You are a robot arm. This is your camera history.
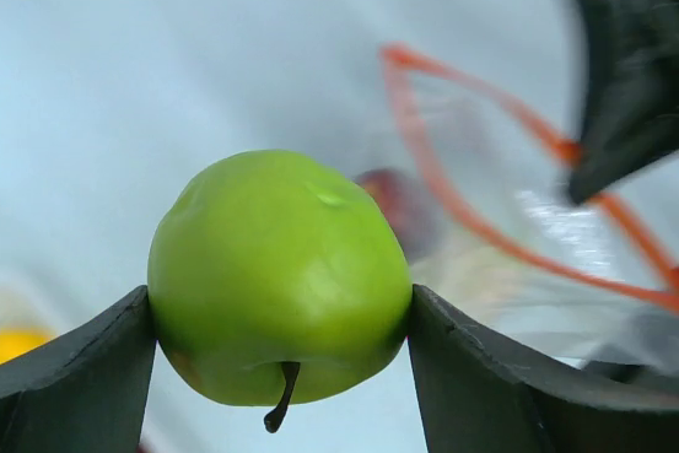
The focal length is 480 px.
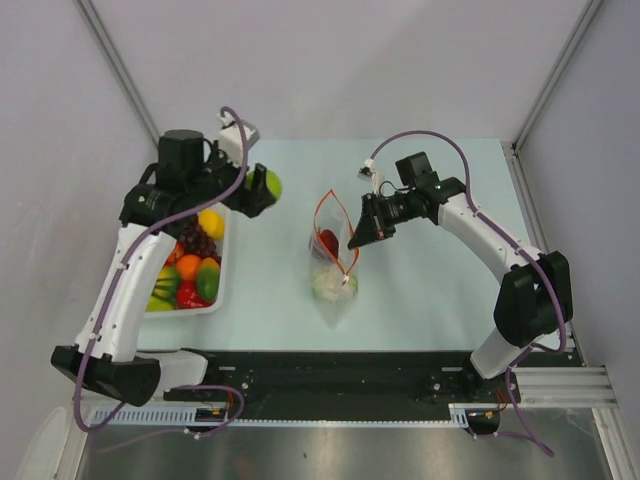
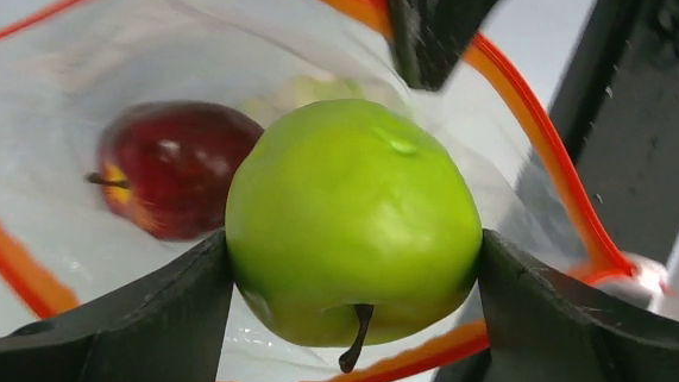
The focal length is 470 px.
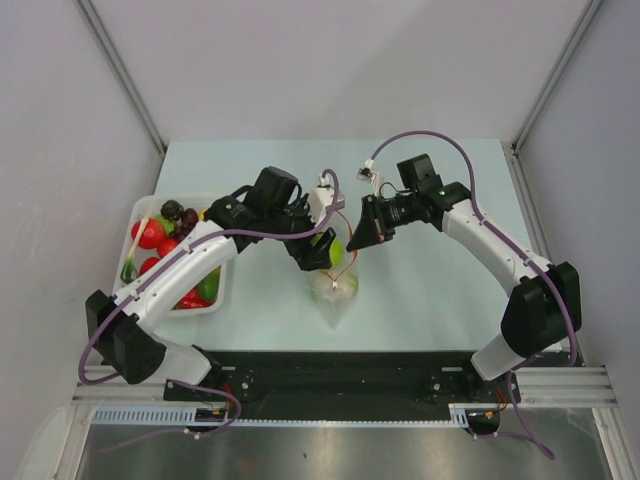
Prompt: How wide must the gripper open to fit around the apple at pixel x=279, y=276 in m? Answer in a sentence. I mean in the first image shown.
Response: The estimated width of the apple at pixel x=279, y=276 is 0.070 m.

